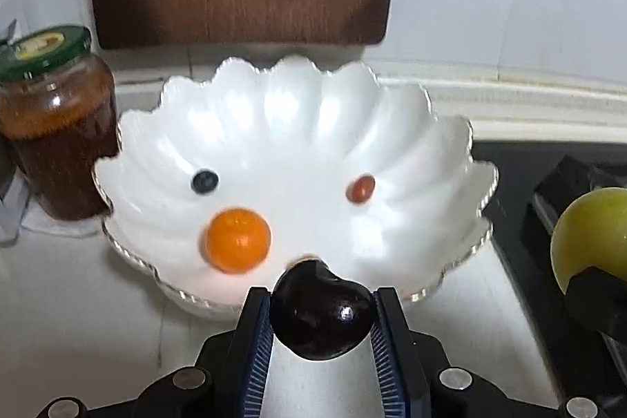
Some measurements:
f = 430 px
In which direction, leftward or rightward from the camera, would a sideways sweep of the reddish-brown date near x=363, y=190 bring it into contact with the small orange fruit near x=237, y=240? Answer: leftward
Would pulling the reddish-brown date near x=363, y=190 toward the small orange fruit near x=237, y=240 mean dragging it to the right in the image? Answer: no
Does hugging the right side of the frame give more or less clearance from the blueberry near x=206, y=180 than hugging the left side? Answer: more
